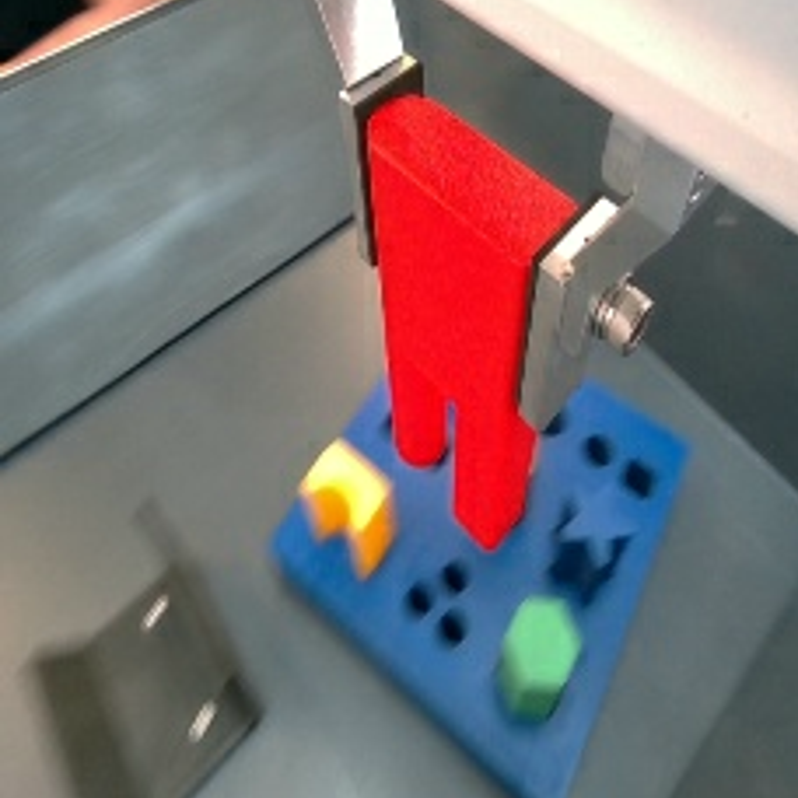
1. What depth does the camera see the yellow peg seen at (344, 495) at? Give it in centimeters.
Estimated at 35.4 centimeters.
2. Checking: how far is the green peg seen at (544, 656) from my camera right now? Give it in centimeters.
Looks like 29.9 centimeters.
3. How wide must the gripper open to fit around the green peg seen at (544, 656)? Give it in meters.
Best guess: 0.038 meters.
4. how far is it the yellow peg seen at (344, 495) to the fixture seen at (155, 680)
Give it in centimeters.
Roughly 17.8 centimeters.
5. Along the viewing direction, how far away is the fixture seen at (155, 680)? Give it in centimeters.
I'd estimate 38.7 centimeters.
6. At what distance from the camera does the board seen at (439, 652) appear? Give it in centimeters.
I'd estimate 35.1 centimeters.
